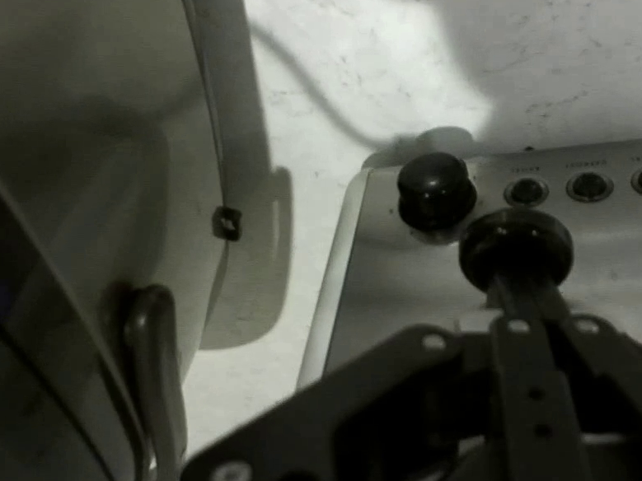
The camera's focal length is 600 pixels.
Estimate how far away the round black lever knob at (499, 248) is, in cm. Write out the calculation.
Real span ≈ 3.2 cm
Opposite edges: (458, 252), (573, 243)
Span in the image = √((573 - 458)² + (252 - 243)²) = 115 px
Distance = focal length · real span / span in the image = 600 · 3.2 / 115 = 16.7 cm
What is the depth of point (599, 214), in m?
0.205
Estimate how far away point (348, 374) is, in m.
0.109
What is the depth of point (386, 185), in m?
0.240
